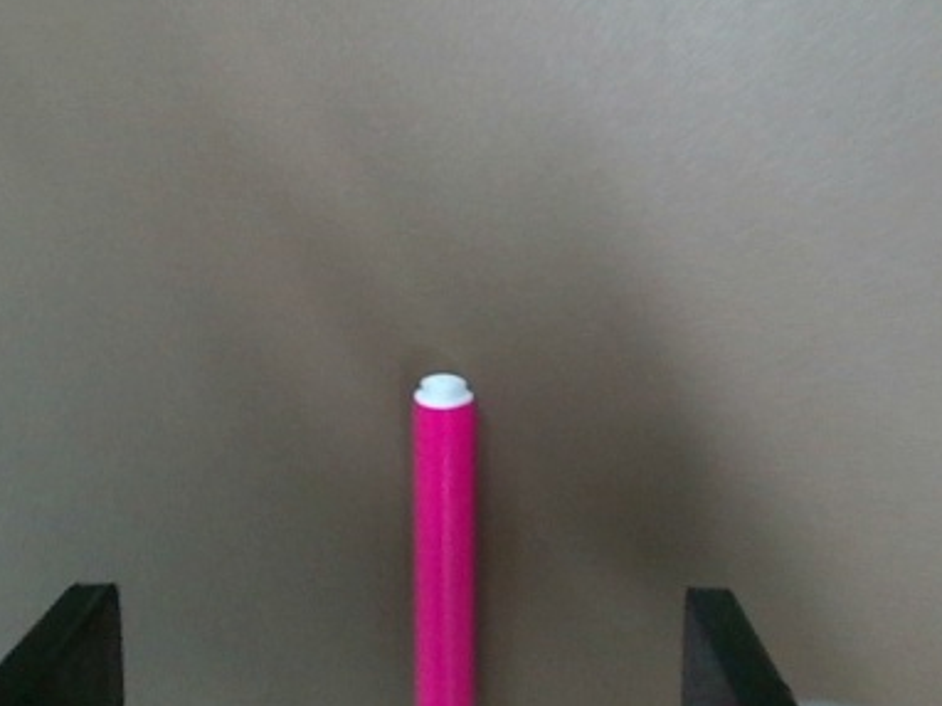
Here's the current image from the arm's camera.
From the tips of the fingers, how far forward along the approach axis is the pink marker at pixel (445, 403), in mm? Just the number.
87

